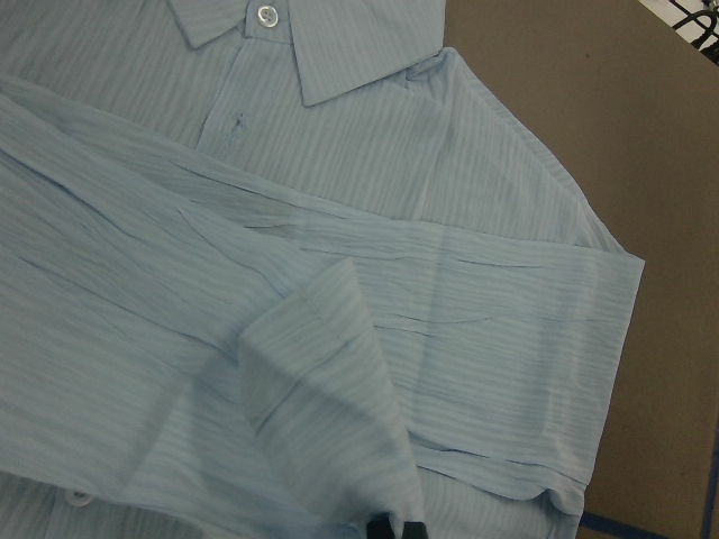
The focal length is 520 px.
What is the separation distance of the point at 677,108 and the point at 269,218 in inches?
14.28

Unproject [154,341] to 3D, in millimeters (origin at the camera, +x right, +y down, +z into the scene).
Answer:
(-97, 33, 247)

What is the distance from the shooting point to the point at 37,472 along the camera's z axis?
0.222 metres

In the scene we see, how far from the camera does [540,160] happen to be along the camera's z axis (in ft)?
1.188

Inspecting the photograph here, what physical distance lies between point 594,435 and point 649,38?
32.2cm

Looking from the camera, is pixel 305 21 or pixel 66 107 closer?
pixel 66 107

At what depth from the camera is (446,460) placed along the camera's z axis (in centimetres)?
29.9

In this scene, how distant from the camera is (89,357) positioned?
23.5cm

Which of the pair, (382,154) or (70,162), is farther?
(382,154)

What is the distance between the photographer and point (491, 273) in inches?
13.12

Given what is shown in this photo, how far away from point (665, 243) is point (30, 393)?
426 millimetres

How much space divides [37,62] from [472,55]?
0.836 ft

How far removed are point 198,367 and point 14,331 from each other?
0.260 ft

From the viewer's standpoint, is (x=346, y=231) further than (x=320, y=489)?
Yes

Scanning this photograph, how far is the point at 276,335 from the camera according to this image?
22.4 cm

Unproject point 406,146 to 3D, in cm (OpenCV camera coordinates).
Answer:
(2.8, -7.7, 31.9)

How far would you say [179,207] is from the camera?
260 millimetres

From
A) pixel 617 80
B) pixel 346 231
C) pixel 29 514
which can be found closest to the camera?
pixel 29 514

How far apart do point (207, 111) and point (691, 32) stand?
572 mm

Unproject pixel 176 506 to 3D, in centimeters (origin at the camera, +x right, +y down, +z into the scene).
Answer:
(-8.5, 10.9, 24.2)

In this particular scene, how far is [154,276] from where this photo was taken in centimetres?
25.1

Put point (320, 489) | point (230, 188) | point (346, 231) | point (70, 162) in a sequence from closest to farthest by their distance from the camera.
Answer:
point (320, 489)
point (70, 162)
point (230, 188)
point (346, 231)

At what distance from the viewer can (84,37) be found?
0.253 m
